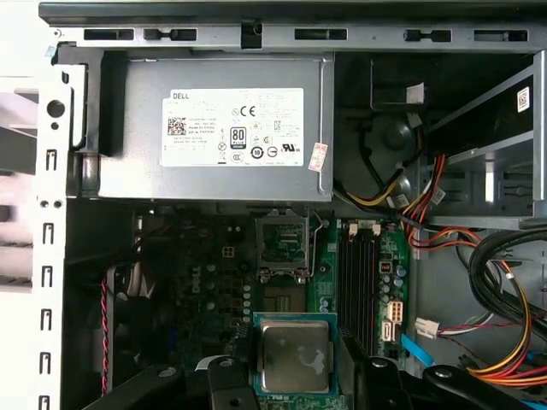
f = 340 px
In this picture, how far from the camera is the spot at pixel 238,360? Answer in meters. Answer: 0.108 meters
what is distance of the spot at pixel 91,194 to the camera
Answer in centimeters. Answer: 18.7 centimeters
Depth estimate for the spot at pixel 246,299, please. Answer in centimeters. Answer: 32.2 centimeters
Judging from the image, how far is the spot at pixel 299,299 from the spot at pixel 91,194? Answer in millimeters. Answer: 205 millimeters
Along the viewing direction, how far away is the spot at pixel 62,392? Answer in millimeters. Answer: 174 millimeters
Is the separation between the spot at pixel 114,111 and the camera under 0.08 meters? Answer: no
